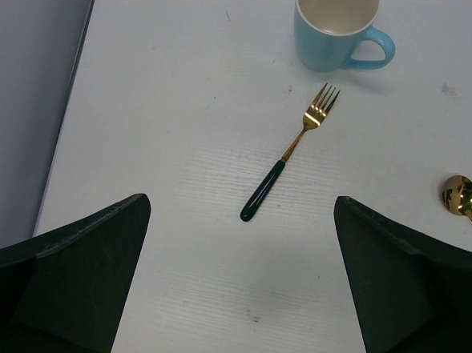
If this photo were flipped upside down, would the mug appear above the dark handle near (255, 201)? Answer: no
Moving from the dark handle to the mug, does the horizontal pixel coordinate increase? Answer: yes
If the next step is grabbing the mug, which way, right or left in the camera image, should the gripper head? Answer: right
